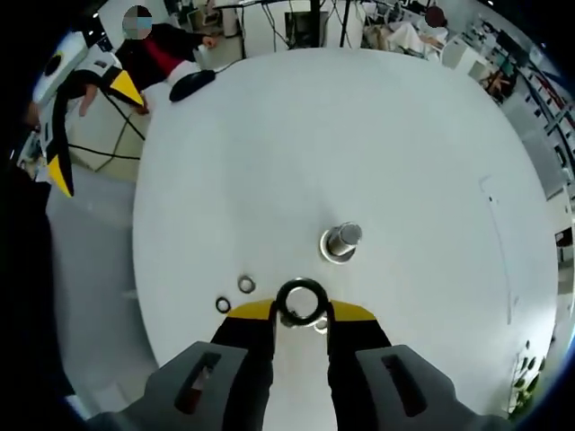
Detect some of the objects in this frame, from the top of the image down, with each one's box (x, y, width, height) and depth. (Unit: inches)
- black computer mouse: [169, 70, 47, 32], 10.8 in
- metal cylinder: [327, 222, 35, 35], 5.2 in
- silver metal ring: [319, 228, 37, 37], 7.2 in
- silver metal ring: [237, 275, 19, 19], 7.3 in
- silver metal ring: [313, 315, 15, 20], 6.7 in

